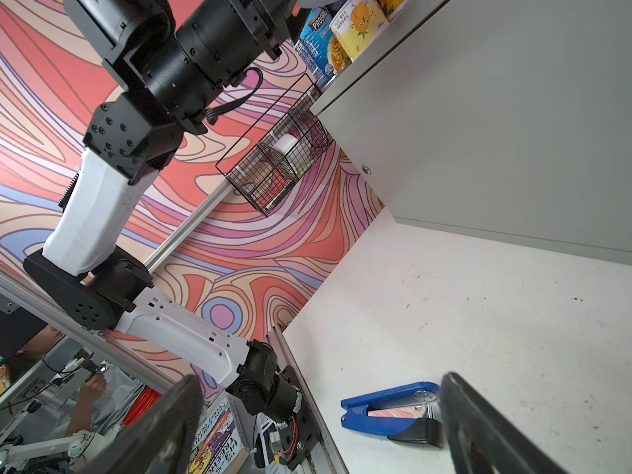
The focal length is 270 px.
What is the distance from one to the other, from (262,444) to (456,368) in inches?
15.17

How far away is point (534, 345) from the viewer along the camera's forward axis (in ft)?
1.007

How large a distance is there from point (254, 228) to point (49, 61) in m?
0.546

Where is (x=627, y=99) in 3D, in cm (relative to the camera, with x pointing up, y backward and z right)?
(9.7, -19.6, 23.3)

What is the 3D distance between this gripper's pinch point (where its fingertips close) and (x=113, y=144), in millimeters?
295

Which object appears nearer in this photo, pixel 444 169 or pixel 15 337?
pixel 444 169

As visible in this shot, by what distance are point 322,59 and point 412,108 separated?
220mm

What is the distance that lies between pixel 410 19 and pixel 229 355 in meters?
0.491

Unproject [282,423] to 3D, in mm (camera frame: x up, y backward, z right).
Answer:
(-316, -483, -60)

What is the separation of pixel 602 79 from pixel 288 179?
0.589 meters

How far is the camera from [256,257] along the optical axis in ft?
2.553

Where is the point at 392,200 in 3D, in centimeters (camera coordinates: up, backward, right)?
(8.2, -63.6, 18.3)

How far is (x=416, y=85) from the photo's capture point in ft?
1.083

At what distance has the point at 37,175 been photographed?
0.591 metres

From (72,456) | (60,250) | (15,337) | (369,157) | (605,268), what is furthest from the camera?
(72,456)

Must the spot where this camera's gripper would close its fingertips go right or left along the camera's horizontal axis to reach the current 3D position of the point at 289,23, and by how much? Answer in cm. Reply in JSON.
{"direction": "left", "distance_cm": 2.7}

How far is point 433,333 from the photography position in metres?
0.412

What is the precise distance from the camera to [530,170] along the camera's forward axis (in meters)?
0.300

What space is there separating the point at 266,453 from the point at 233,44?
0.586 meters

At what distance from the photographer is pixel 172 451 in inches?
3.02

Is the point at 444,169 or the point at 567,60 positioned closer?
the point at 567,60

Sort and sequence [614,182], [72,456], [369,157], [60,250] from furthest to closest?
[72,456] → [369,157] → [60,250] → [614,182]

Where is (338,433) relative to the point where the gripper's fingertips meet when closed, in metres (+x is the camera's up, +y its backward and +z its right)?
(-0.234, -0.318, 0.034)

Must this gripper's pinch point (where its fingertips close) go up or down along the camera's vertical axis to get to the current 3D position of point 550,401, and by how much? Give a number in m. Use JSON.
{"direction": "down", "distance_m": 0.106}

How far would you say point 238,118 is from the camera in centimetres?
72.0

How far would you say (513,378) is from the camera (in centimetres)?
30.1

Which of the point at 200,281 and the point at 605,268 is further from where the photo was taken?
the point at 200,281
